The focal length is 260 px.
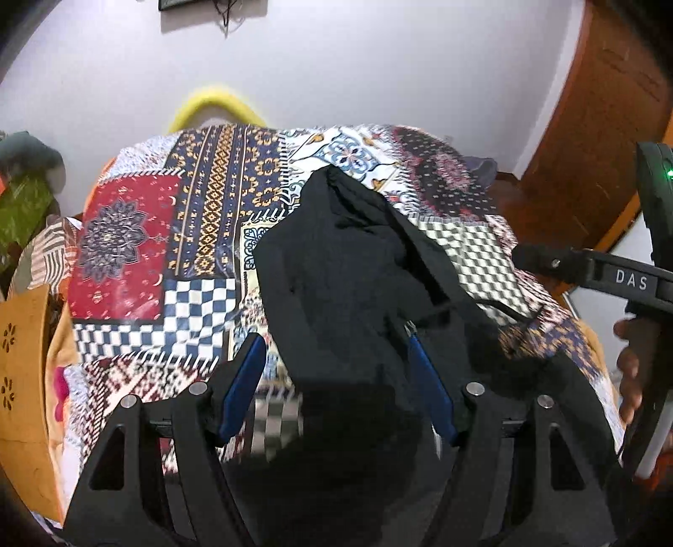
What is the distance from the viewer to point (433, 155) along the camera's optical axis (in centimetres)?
45.2

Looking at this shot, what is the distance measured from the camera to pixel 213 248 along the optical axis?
27.0cm

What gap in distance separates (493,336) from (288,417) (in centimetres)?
20.9

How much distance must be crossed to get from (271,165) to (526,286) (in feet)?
1.513

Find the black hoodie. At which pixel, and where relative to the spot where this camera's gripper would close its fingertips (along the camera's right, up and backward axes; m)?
(358, 269), offset (0.019, 0.036, -0.094)

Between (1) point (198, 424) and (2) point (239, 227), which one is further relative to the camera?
(2) point (239, 227)

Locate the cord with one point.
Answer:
[505, 307]

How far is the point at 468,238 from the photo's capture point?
1.272ft

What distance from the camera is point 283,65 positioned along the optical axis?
76.9cm

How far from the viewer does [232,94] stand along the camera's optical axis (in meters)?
0.803

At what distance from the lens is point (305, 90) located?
2.921ft

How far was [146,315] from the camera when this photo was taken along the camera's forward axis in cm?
21.0

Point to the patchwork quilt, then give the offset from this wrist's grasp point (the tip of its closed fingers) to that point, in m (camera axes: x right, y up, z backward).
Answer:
[139, 236], offset (-0.232, 0.075, -0.106)

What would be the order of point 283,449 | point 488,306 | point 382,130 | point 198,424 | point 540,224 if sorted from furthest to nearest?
1. point 540,224
2. point 382,130
3. point 488,306
4. point 283,449
5. point 198,424

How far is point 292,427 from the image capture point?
16.9 centimetres

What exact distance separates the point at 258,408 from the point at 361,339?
102 millimetres

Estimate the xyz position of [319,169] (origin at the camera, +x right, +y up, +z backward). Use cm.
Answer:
(-2.1, 12.2, -29.4)

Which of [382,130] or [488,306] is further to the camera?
[382,130]

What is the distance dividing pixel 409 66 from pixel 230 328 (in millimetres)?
1261

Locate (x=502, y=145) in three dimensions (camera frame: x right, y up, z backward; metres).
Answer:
(1.172, 0.887, -1.389)
